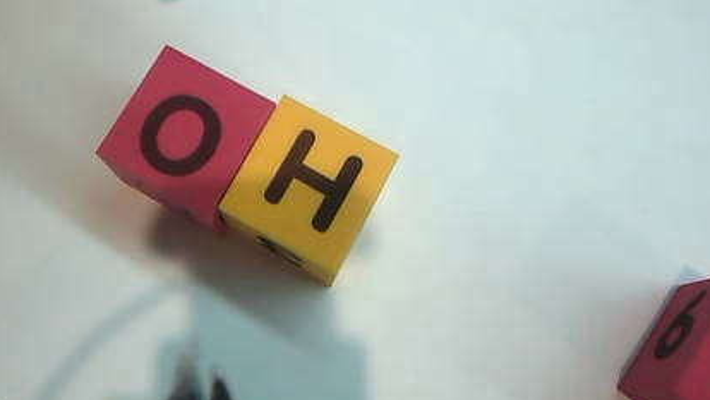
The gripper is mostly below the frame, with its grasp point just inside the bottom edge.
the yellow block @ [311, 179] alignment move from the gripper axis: right: 1.8 centimetres / down: 9.6 centimetres
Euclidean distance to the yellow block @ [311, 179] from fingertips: 19.2 centimetres
